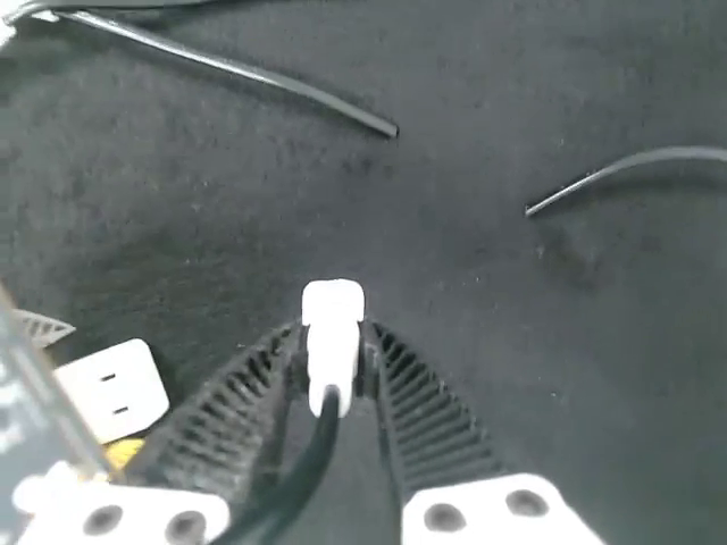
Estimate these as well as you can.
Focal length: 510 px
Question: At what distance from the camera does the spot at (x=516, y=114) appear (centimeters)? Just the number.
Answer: 19.5

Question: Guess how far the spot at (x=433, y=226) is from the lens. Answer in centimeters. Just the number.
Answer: 19.5

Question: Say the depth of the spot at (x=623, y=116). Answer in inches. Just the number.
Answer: 7.7

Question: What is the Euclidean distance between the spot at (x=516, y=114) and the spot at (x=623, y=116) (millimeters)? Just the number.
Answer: 40

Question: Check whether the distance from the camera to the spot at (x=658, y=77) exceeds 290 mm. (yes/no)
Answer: No

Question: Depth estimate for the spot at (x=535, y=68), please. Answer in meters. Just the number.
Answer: 0.195

